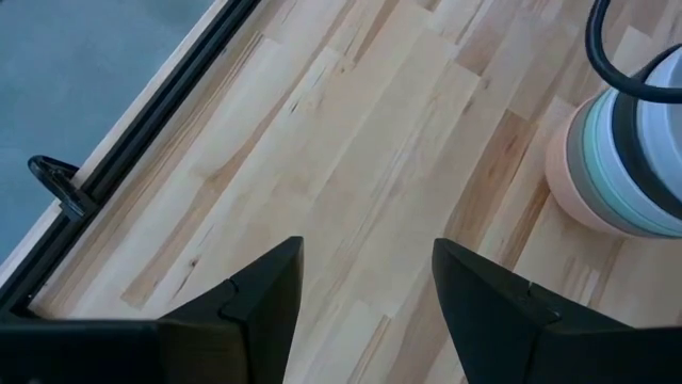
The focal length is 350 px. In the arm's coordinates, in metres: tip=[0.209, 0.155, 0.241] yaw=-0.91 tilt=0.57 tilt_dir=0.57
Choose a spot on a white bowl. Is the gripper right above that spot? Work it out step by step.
White bowl: at (659, 116)
Going straight down, the gripper lands at: (339, 267)
Error right in the picture ≈ 0.224 m
Error up in the picture ≈ 0.102 m
Picture right, in the arm's axes = (cos(yaw), sin(yaw)) = (cos(-0.91), sin(-0.91)) = (0.614, -0.790)
Picture up, in the arm's axes = (-sin(yaw), cos(yaw)) = (0.790, 0.614)
Move = error right × picture right + error up × picture up = 0.224 × (0.614, -0.790) + 0.102 × (0.790, 0.614) = (0.218, -0.114) m
Target = tip + move = (0.209, 0.155) + (0.218, -0.114) = (0.427, 0.041) m
Length of the move = √(0.218² + (-0.114)²) = 0.246 m
Lined up (within 0.02 m)? 0.246 ≥ 0.02, so no
